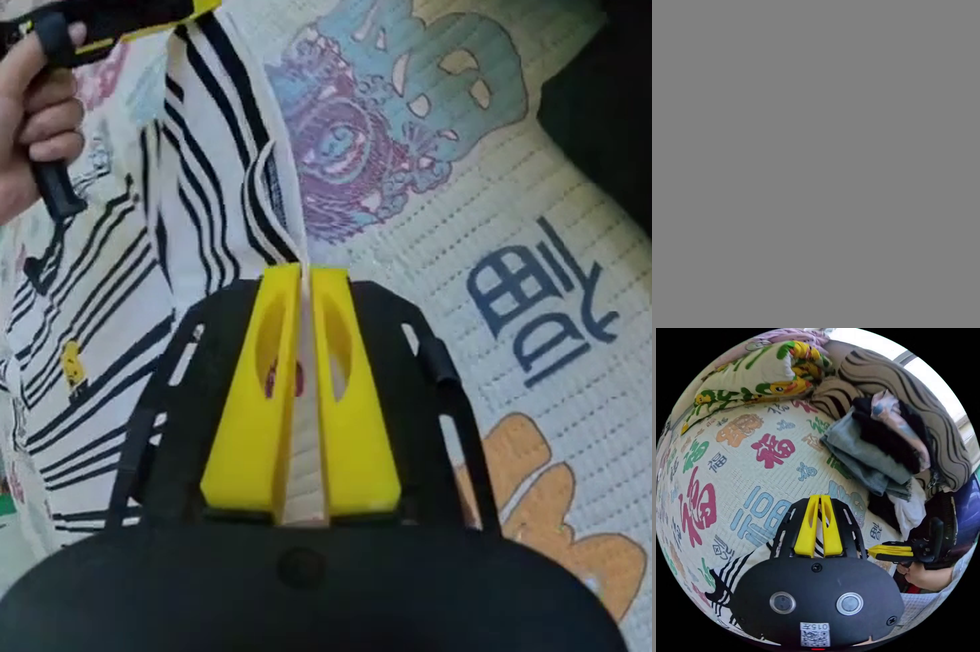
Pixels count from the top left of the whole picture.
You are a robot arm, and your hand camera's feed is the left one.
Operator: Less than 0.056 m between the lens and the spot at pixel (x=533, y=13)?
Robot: no
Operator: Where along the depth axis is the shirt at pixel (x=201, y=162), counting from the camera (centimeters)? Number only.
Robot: 24.3
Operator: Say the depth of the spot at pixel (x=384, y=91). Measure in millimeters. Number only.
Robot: 178
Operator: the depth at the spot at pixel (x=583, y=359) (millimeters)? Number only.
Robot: 142
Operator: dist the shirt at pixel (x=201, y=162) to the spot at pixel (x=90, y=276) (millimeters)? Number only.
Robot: 196
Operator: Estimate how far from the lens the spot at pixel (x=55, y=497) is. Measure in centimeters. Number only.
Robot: 47.8
